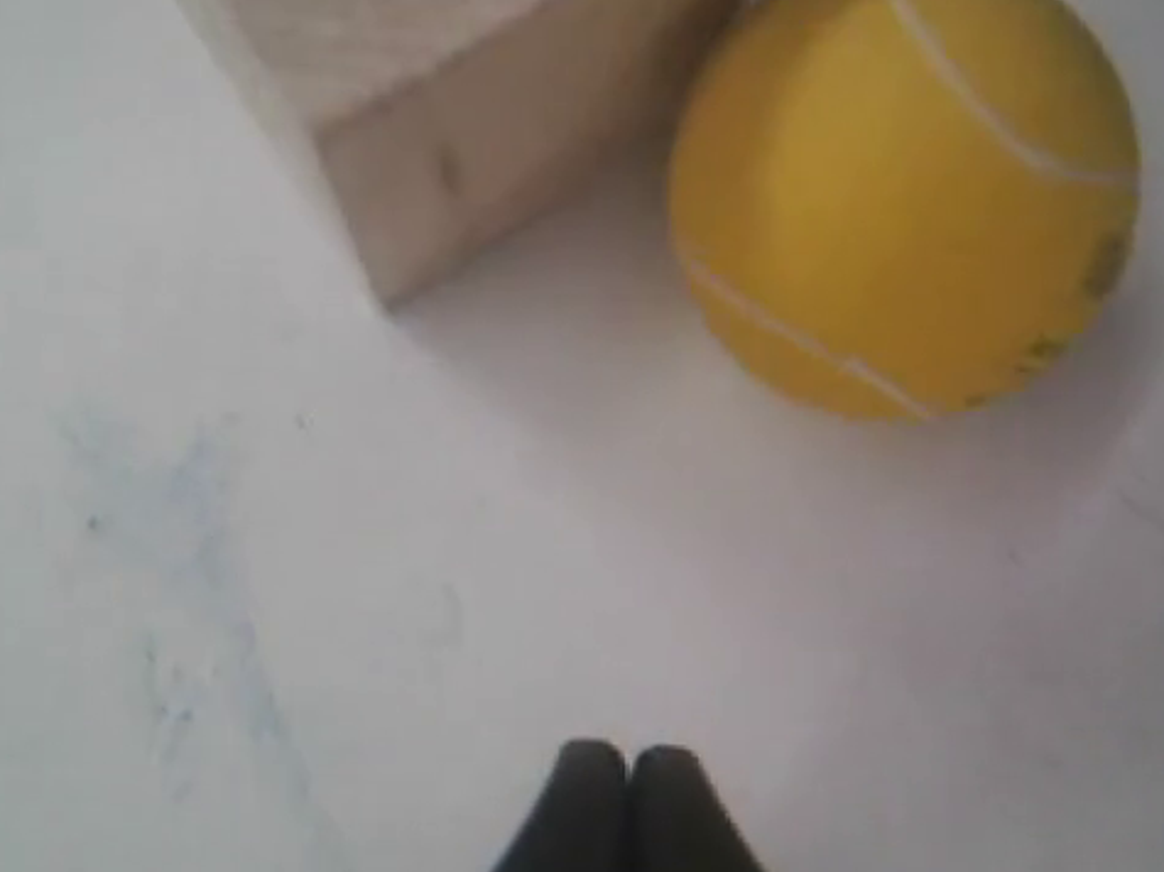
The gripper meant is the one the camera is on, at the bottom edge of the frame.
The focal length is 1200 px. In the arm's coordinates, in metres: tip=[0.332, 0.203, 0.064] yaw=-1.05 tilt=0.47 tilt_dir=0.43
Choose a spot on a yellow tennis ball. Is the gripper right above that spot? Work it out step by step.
Yellow tennis ball: pixel (907, 165)
Spot straight below the gripper: (597, 776)
Gap right in the image ≈ 0.031 m
Gap up in the image ≈ 0.074 m
Image right, in the arm's axes = (cos(yaw), sin(yaw)) = (cos(-1.05), sin(-1.05)) = (0.498, -0.867)
Image up, in the arm's axes = (-sin(yaw), cos(yaw)) = (0.867, 0.498)
Move = gap right · image right + gap up · image up = 0.031 · (0.498, -0.867) + 0.074 · (0.867, 0.498) = (0.080, 0.010) m
Goal = tip + move = (0.332, 0.203) + (0.080, 0.010) = (0.412, 0.213) m
Distance to move = √(0.080² + 0.010²) = 0.081 m
Lined up (within 0.02 m)? 0.081 ≥ 0.02, so no
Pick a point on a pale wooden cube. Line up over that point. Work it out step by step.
Pale wooden cube: pixel (444, 109)
Spot straight below the gripper: (597, 776)
Gap right in the image ≈ -0.021 m
Gap up in the image ≈ 0.079 m
Image right, in the arm's axes = (cos(yaw), sin(yaw)) = (cos(-1.05), sin(-1.05)) = (0.498, -0.867)
Image up, in the arm's axes = (-sin(yaw), cos(yaw)) = (0.867, 0.498)
Move = gap right · image right + gap up · image up = -0.021 · (0.498, -0.867) + 0.079 · (0.867, 0.498) = (0.058, 0.058) m
Goal = tip + move = (0.332, 0.203) + (0.058, 0.058) = (0.390, 0.261) m
Distance to move = √(0.058² + 0.058²) = 0.082 m
Already lined up (within 0.02 m)? 0.082 ≥ 0.02, so no
